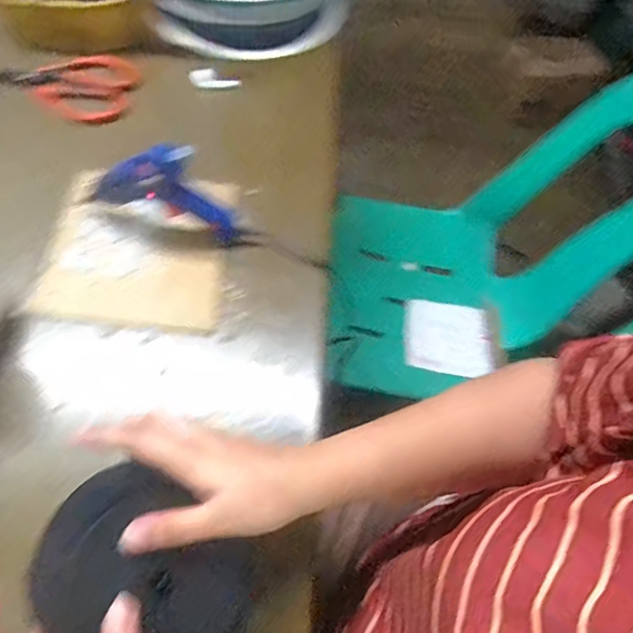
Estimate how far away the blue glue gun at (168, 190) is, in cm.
45.6
